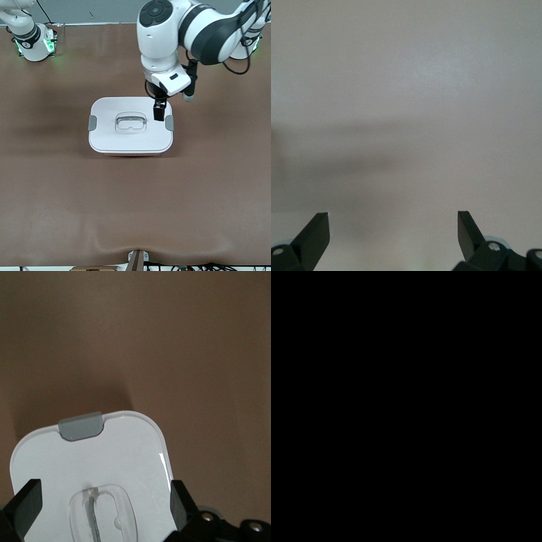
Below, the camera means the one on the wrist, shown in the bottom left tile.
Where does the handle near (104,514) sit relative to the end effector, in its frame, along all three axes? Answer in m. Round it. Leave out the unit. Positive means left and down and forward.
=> (+0.01, +0.11, +0.16)
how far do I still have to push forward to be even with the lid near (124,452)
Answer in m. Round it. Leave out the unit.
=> 0.16
